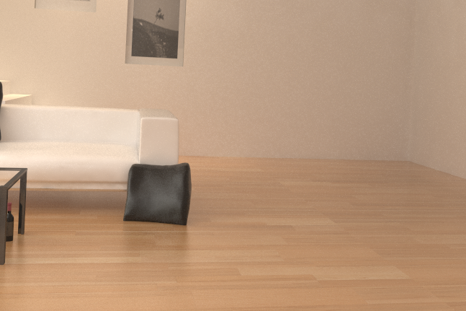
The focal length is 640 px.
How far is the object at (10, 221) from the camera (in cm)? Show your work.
Edges: (10, 202), (9, 241)
True size ≈ 23.9 cm
Size in the image = √((10 − 9)² + (241 − 202)²) = 39 px
Distance from the camera = focal length × true size / size in the image = 640 × 23.9 / 39 = 392.2 cm
